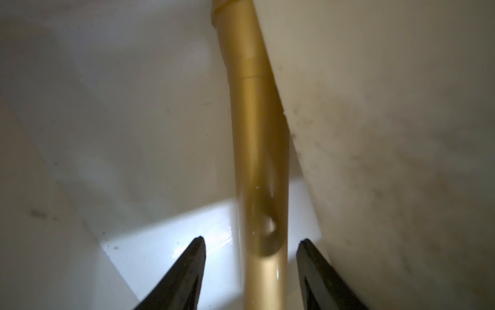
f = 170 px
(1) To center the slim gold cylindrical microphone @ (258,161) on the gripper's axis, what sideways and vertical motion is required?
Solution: 0.5 cm to the right and 4.4 cm up
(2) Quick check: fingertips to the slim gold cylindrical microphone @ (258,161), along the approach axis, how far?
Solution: 1.4 cm
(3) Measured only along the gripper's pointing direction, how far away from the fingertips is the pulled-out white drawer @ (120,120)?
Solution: 4.4 cm
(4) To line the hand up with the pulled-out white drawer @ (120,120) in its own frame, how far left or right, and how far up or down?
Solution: 8.2 cm to the left and 5.4 cm up
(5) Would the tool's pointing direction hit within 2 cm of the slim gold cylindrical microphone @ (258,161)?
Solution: nope
